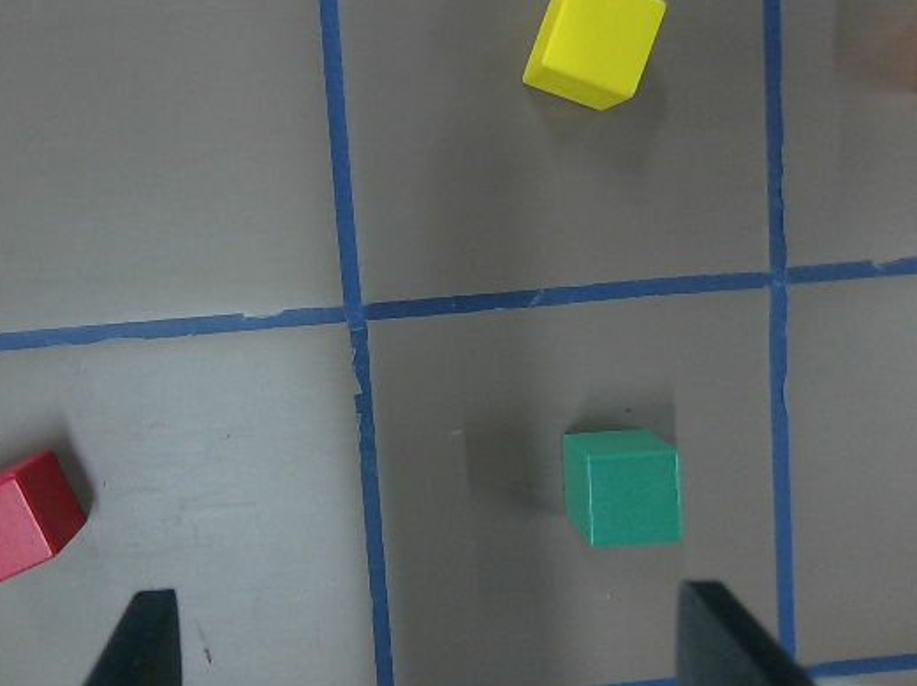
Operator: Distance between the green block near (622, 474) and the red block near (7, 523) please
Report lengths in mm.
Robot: 317 mm
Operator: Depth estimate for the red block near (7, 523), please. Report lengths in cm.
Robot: 42 cm
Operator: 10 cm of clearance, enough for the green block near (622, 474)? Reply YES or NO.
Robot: YES
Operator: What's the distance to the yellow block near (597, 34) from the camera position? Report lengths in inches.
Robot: 16 in
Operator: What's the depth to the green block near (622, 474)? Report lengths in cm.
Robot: 42 cm
